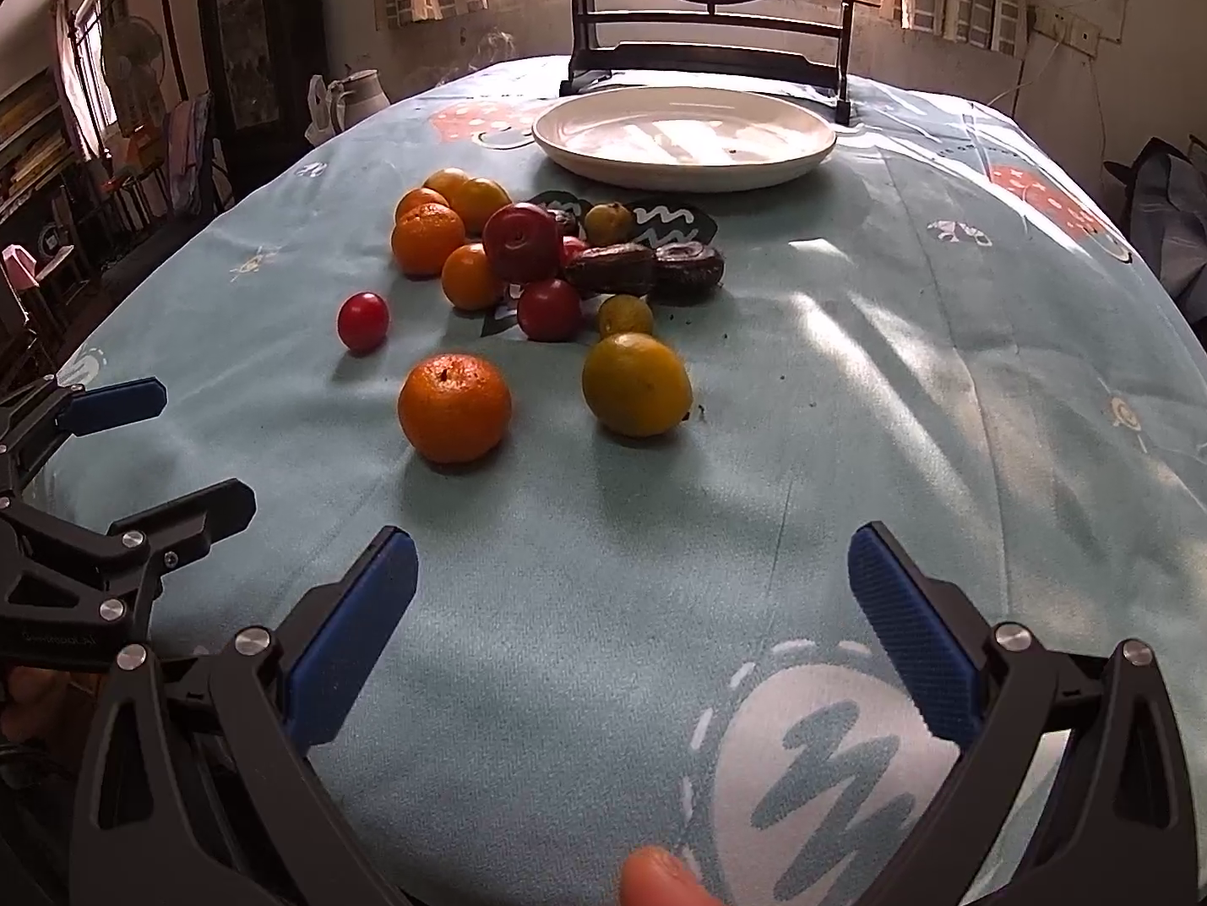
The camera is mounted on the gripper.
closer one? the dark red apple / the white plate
the dark red apple
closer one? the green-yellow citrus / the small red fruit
the green-yellow citrus
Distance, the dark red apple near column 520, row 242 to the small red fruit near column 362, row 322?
9.2 centimeters
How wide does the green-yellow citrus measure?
3.8 centimeters
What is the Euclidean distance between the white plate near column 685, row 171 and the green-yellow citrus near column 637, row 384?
18.6 centimeters
